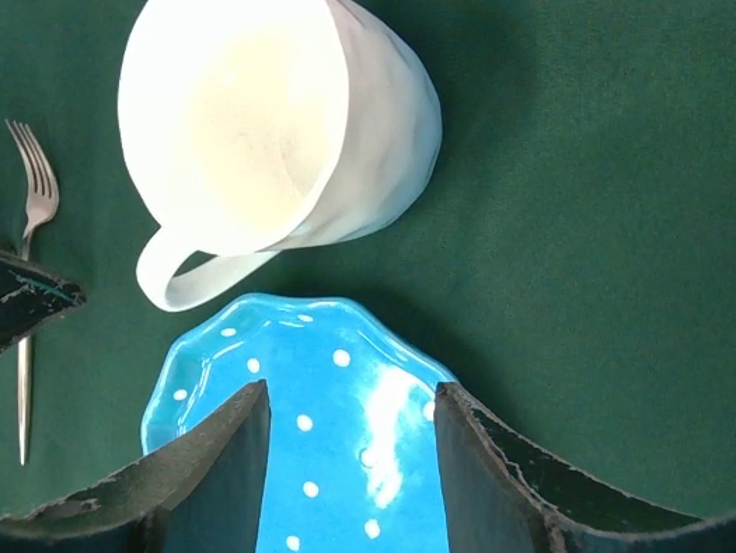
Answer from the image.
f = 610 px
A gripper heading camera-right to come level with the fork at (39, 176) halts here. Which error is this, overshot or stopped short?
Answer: overshot
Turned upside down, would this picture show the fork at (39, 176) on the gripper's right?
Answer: yes
